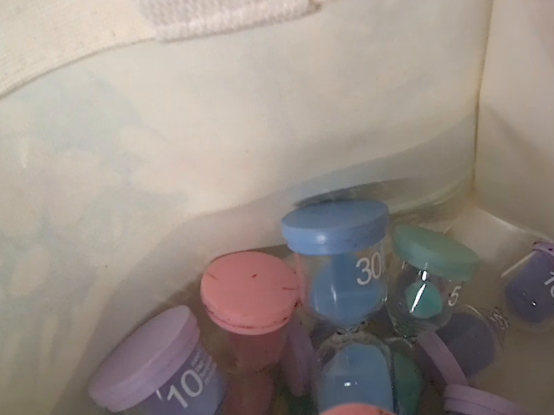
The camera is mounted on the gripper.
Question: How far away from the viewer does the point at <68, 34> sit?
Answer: 4.4 in.

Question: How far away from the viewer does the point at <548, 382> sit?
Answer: 9.4 in.

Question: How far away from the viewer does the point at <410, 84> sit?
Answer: 5.3 in.

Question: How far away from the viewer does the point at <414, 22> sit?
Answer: 4.4 in.

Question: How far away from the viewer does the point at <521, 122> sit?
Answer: 5.8 in.

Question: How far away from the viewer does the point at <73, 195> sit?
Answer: 6.0 in.

